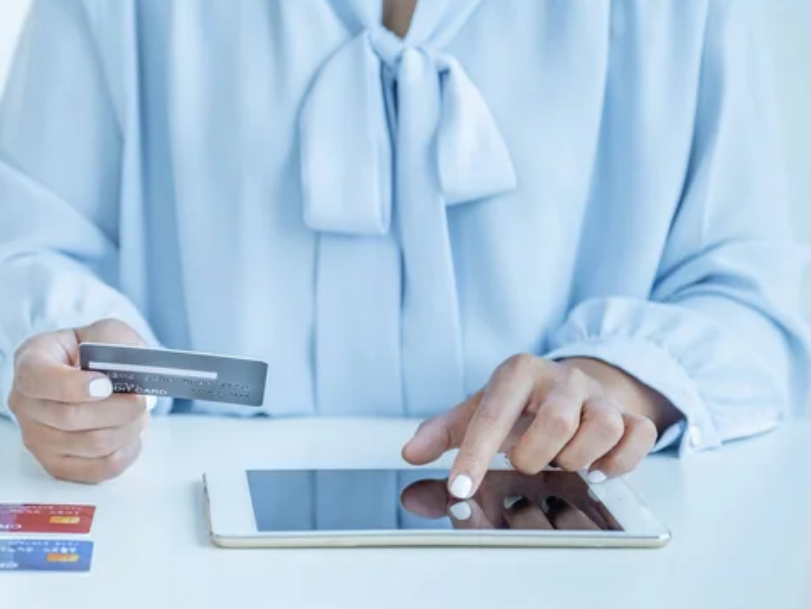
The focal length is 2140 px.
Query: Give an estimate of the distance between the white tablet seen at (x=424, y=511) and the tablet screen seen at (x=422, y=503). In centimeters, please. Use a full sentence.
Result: The segment joining the white tablet seen at (x=424, y=511) and the tablet screen seen at (x=422, y=503) has a length of 1.2cm.
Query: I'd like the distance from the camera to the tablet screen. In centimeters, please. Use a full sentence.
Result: Seen from the camera, the tablet screen lies at a depth of 95.5cm.
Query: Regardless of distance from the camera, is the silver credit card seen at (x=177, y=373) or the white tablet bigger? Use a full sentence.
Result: If the silver credit card seen at (x=177, y=373) and the white tablet were placed side by side, the bigger would be the white tablet.
